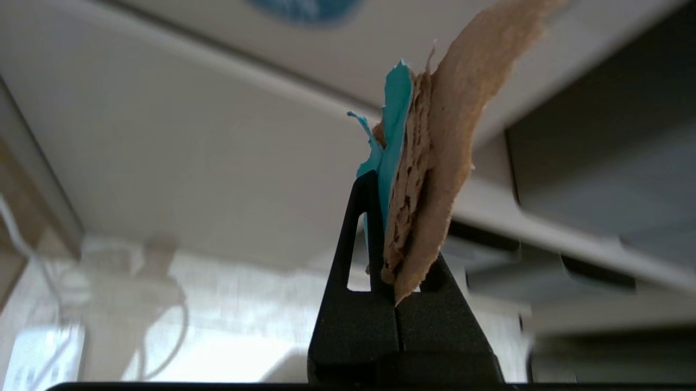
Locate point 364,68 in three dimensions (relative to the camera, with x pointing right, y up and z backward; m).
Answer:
(0.014, 0.112, -0.303)

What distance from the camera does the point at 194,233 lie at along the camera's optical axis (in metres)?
0.654

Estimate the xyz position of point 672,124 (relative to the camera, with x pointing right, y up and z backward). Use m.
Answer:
(0.361, 0.084, -0.394)

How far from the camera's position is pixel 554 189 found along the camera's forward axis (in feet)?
1.730

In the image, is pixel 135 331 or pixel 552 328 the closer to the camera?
pixel 135 331

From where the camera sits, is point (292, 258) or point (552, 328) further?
point (552, 328)

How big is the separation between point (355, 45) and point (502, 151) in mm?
428

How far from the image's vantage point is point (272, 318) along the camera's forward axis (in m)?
0.758

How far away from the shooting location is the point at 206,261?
750 millimetres

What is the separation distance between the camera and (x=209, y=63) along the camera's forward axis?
0.297 meters

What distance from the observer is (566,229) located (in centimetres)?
57.8

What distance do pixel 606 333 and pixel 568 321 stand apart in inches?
3.43

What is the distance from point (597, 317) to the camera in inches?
35.37

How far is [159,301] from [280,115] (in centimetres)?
52.9

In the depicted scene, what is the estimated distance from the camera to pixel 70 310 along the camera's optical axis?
2.040ft

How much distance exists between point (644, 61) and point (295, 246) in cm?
58.2

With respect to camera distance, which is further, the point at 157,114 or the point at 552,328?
the point at 552,328
